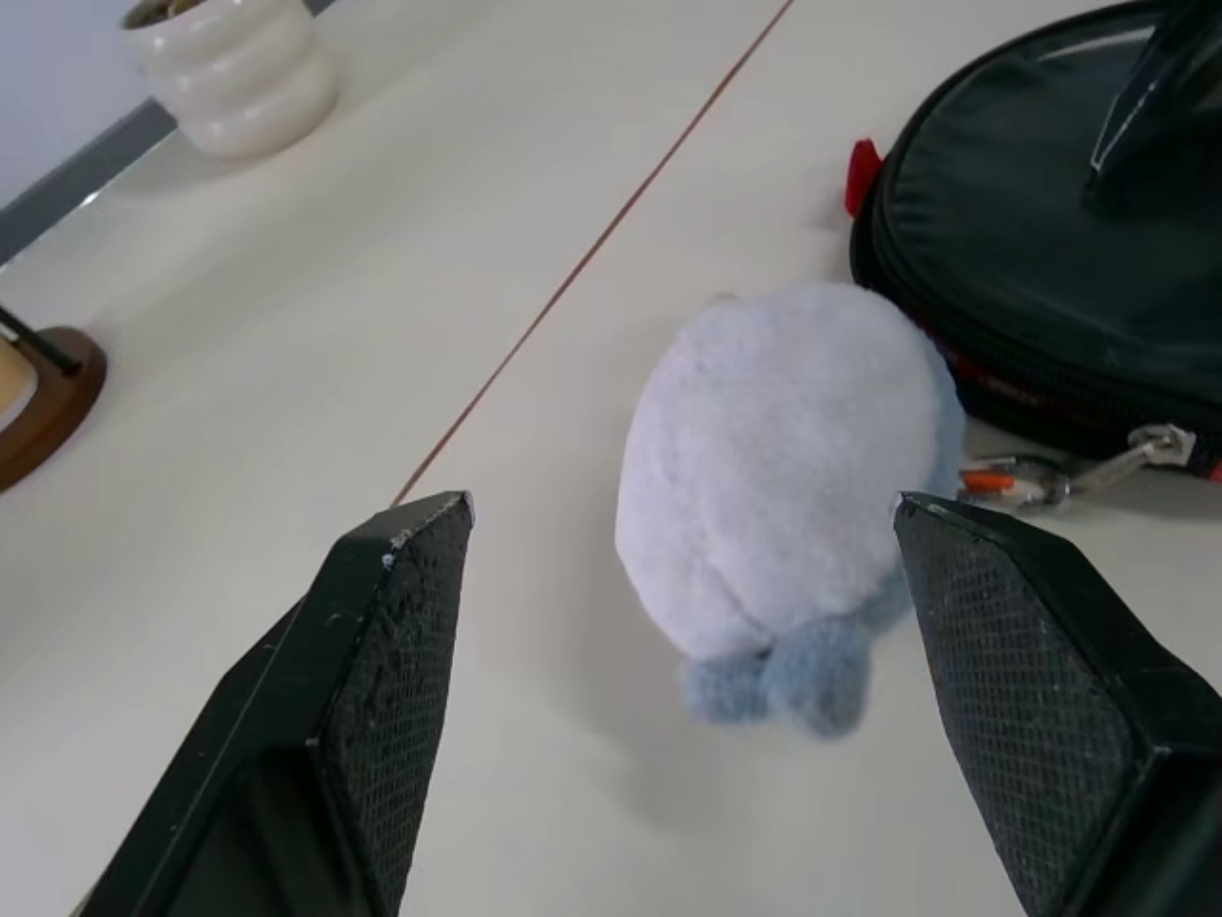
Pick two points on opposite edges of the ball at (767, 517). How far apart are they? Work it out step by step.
True size ≈ 9.3 cm
Opposite edges: (688, 701), (865, 291)
Apparent size = √((865 - 688)² + (701 - 291)²) = 447 px
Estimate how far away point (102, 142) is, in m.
0.505
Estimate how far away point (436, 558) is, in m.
0.089
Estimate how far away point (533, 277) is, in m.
0.273
